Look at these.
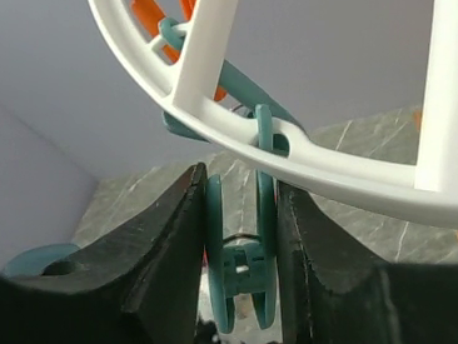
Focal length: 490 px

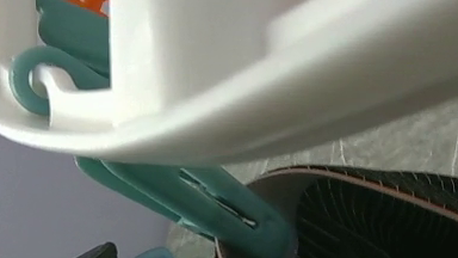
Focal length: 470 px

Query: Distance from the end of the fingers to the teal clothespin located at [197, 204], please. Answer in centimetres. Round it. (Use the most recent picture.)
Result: It measures 4 centimeters.
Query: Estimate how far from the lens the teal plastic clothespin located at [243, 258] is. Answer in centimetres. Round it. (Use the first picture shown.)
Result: The teal plastic clothespin located at [243, 258] sits about 13 centimeters away.
